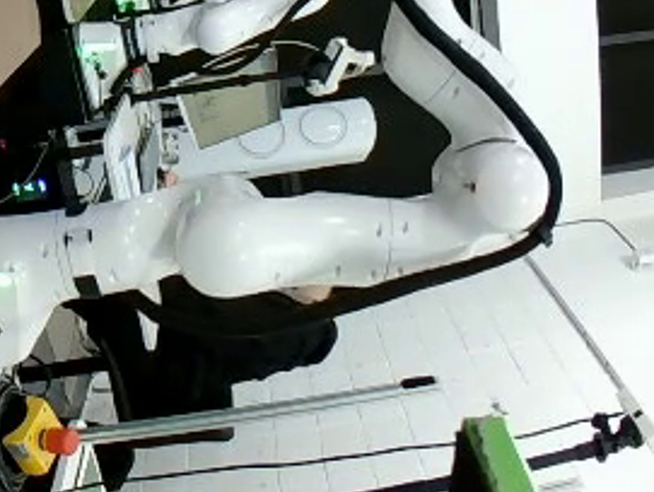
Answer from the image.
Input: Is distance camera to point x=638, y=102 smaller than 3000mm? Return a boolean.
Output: False
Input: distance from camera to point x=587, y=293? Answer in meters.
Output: Roughly 4.692m.
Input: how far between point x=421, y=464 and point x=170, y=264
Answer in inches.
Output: ~116.2in
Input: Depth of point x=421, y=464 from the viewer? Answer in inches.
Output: It's 147.3in away.
